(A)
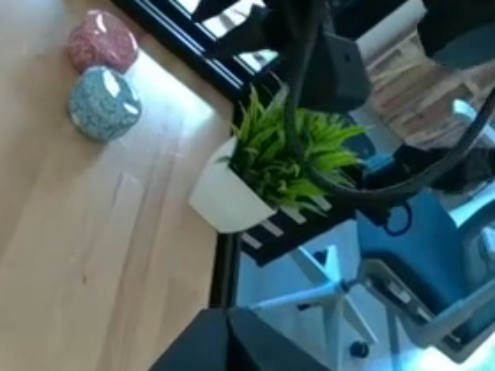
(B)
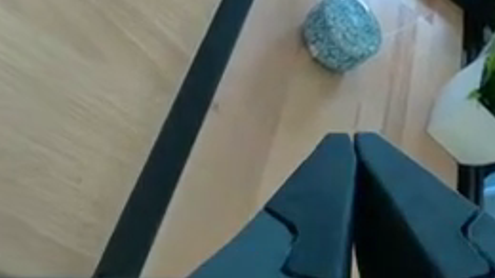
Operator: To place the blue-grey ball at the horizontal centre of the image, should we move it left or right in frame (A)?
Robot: right
